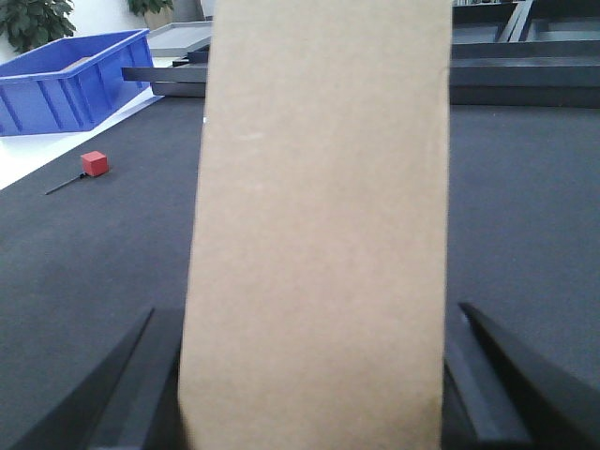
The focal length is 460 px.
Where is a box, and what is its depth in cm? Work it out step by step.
Pixel: (319, 225)
Endpoints: (195, 221), (446, 228)
Size in pixels = sqrt((446 - 195)**2 + (228 - 221)**2) = 251 px
True size ~ 4.7 cm
Distance = focal length * true size / size in pixels = 460 * 4.7 / 251 = 8.6 cm
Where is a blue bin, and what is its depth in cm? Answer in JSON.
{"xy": [70, 80], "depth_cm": 117.9}
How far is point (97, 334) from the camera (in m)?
0.548
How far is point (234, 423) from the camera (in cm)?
8.7
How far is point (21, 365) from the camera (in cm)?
52.3
